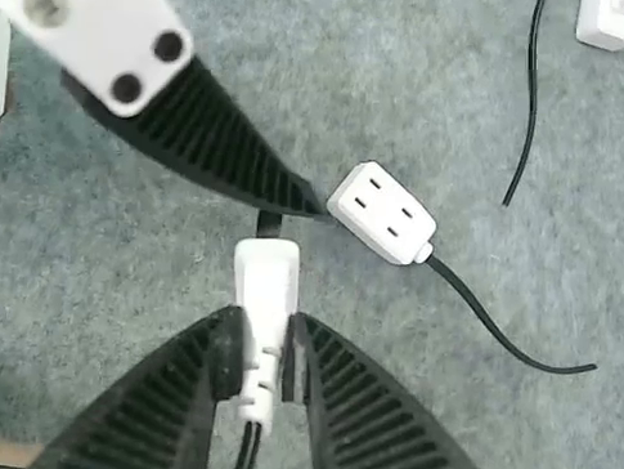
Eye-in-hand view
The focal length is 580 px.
i need the depth for the white outlet socket at pixel (384, 211)
(in centimetres)
If something is missing from the image, reply 'skip'. -> Roughly 28.1 centimetres from the viewpoint.
Okay, the spot at pixel (175, 455) versus the white two-prong plug: which one's closer to the camera? If something is missing from the image, reply 'skip'. -> The spot at pixel (175, 455) is the nearer one.
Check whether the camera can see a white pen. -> no
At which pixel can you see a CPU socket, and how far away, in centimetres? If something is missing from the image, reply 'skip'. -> skip
